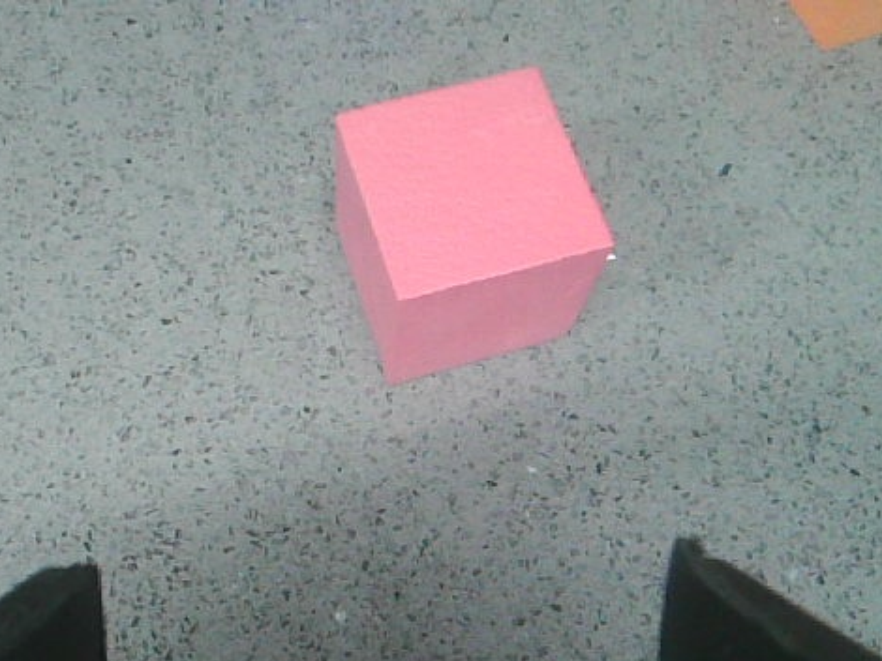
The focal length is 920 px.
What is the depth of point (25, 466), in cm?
27.3
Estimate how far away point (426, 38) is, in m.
0.330
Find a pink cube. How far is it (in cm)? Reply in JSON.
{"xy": [475, 235], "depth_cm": 23.9}
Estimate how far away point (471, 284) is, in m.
0.235
